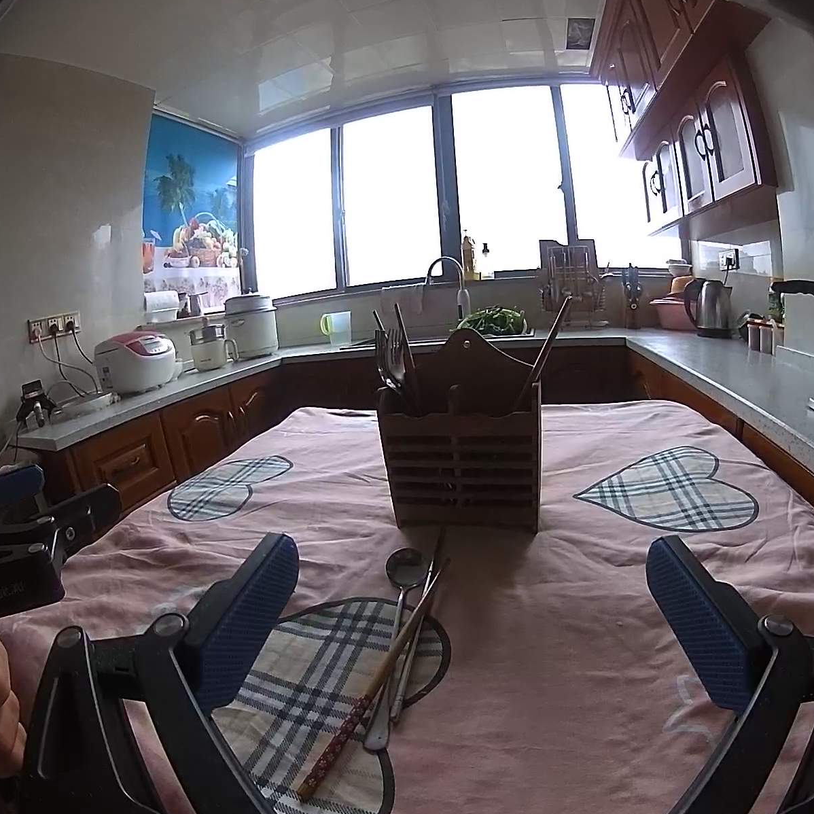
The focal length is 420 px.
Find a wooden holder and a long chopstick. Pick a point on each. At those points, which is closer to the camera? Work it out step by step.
Wooden holder: at (465, 463), depth ~ 36.2 cm
Long chopstick: at (372, 689), depth ~ 19.4 cm
Depths: 19.4 < 36.2
Closer: long chopstick
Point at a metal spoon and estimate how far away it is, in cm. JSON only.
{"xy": [403, 566], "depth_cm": 30.5}
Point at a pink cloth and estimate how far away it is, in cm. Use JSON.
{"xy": [595, 628], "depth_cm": 23.3}
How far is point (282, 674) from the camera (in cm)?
20.6
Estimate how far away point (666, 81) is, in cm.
86.3
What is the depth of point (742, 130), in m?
0.70
